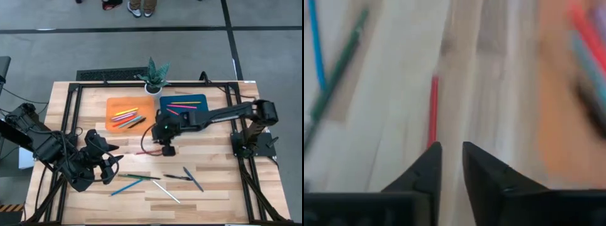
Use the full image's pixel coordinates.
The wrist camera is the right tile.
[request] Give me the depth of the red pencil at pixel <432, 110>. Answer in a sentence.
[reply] In camera coordinates, the red pencil at pixel <432, 110> has a depth of 226 mm.
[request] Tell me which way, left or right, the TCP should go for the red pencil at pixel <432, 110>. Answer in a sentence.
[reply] The red pencil at pixel <432, 110> lies to the gripper's left.
